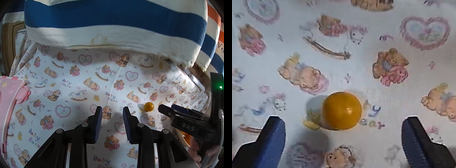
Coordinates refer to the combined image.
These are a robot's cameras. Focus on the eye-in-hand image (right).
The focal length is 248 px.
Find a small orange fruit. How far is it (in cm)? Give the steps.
Position in the image: (342, 110)
Edge pixels: (321, 111), (362, 111)
Size in the image = 362 - 321 = 41 px
Physical size: about 3.0 cm
Distance = focal length * physical size / size in the image = 248 * 3.0 / 41 = 18.1 cm
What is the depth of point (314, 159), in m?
0.173
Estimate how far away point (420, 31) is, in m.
0.173
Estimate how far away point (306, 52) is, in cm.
21.9
